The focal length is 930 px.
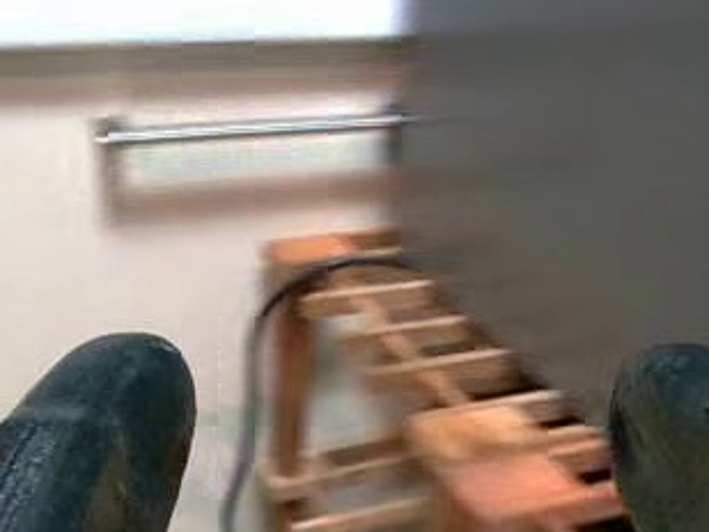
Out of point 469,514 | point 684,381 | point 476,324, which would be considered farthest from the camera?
point 476,324

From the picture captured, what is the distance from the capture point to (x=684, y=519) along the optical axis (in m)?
0.09

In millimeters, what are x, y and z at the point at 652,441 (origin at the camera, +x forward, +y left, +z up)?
(92, -30, -17)

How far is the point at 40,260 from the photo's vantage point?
0.55 m

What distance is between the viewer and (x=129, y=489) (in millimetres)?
77

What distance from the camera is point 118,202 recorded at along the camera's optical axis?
549 millimetres

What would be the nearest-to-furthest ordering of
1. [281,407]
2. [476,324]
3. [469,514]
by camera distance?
[469,514]
[476,324]
[281,407]

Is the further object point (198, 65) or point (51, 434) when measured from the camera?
point (198, 65)

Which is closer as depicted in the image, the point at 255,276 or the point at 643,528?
the point at 643,528

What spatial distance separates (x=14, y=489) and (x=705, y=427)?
5.7cm

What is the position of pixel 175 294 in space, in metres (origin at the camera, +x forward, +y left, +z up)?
(0.587, 0.115, -0.019)

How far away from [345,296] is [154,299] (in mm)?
128

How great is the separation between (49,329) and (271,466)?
0.625 feet

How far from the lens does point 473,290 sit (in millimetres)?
498

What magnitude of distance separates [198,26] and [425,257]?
7.26 inches

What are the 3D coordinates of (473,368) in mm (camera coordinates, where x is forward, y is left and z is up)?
(467, -59, -52)

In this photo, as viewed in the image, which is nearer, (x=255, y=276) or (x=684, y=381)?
(x=684, y=381)

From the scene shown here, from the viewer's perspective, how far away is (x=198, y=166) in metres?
0.56

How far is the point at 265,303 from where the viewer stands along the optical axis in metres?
0.61

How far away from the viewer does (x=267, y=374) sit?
2.090ft

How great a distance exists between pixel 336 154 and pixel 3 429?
20.49 inches

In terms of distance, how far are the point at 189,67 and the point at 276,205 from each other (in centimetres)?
10.3

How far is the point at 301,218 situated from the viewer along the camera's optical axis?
0.60 metres
